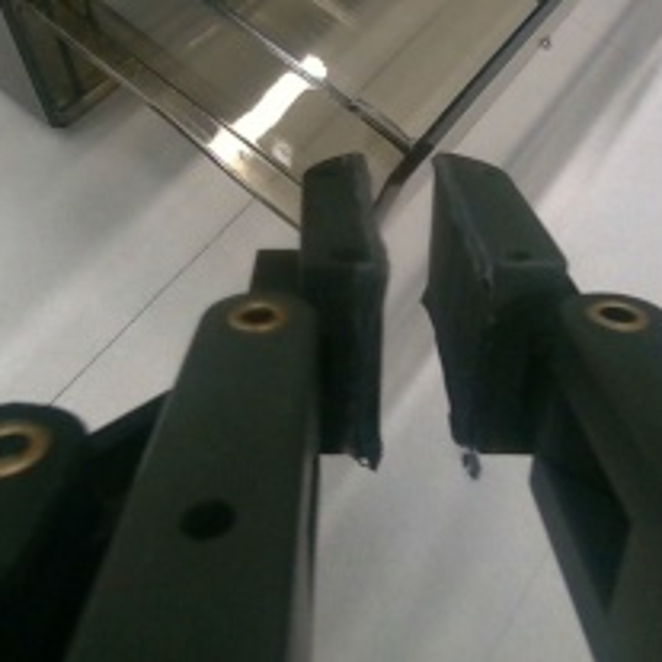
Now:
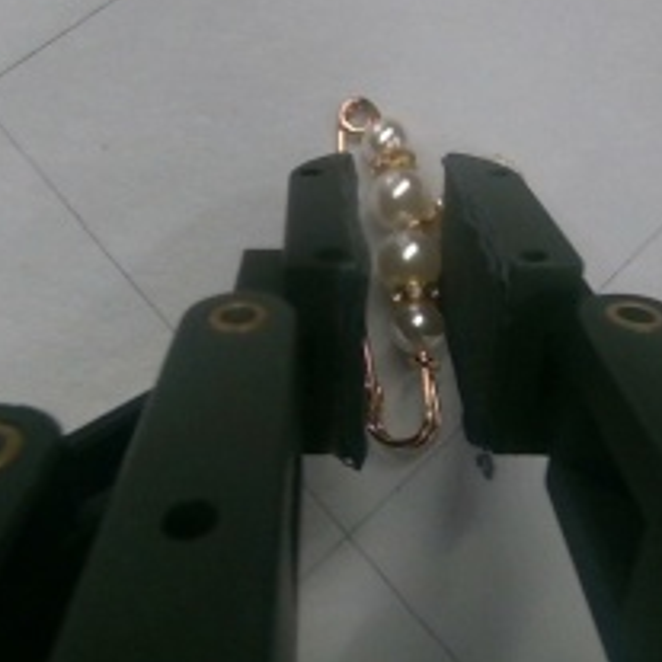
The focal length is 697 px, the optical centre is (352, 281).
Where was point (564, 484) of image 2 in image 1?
on the gripper
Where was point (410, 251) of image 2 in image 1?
moved
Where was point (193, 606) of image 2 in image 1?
on the gripper
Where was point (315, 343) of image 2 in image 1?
on the gripper
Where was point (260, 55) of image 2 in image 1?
out of view
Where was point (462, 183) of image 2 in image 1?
on the gripper
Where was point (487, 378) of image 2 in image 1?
on the gripper
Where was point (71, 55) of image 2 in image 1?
out of view
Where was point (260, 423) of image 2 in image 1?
on the gripper
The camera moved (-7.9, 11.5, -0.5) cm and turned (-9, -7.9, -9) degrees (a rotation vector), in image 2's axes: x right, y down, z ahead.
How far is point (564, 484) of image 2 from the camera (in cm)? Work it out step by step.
Match in image 1: it moves with the camera, so can't triangulate
Depth ≈ 7.7 cm
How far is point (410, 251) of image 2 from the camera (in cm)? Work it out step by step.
Match in image 1: it moved, so can't triangulate
Depth ≈ 9.7 cm
